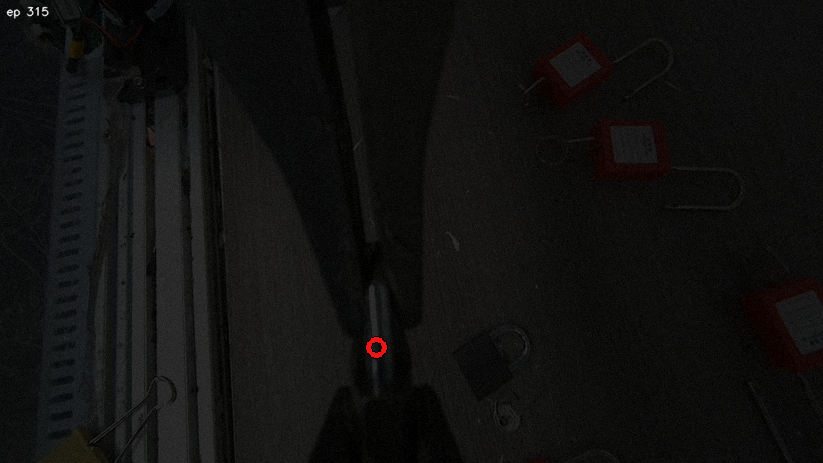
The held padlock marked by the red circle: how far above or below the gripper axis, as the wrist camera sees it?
up: 1.2 inches
